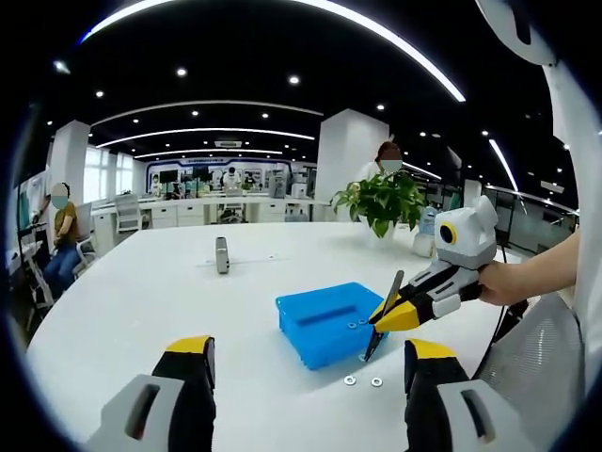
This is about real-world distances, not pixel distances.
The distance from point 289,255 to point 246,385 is 47.5 cm.
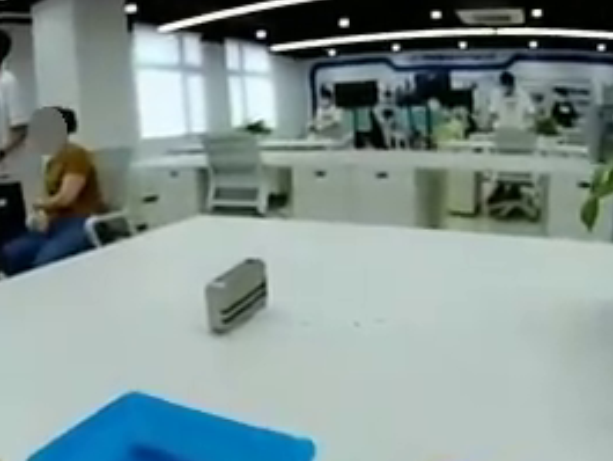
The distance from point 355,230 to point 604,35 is 536.6 cm.
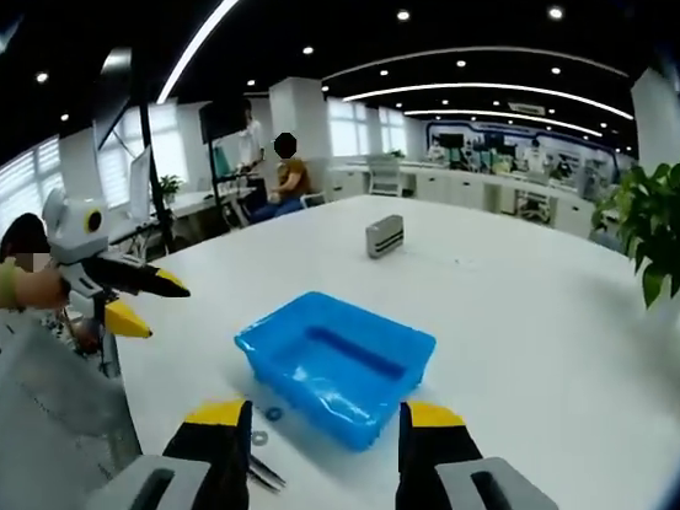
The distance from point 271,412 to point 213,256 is 50.9 cm.
